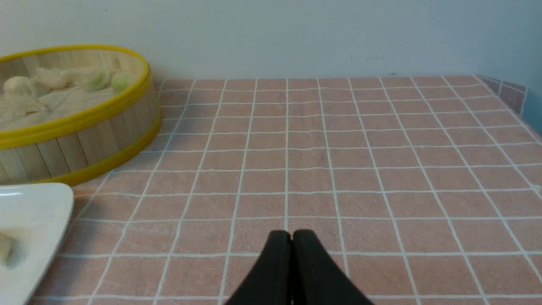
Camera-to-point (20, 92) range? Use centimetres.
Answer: 50.3
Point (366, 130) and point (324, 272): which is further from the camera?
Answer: point (366, 130)
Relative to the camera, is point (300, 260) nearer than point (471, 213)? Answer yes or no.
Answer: yes
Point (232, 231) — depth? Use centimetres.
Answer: 33.5
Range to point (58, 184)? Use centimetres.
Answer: 35.6
